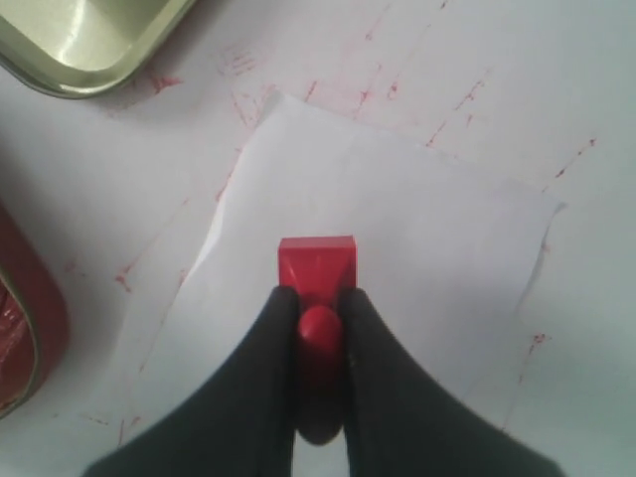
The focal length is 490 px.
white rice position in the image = no white rice visible
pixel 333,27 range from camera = 17.1 cm
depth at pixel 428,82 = 17.3 cm
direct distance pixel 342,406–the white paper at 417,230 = 8.5 cm
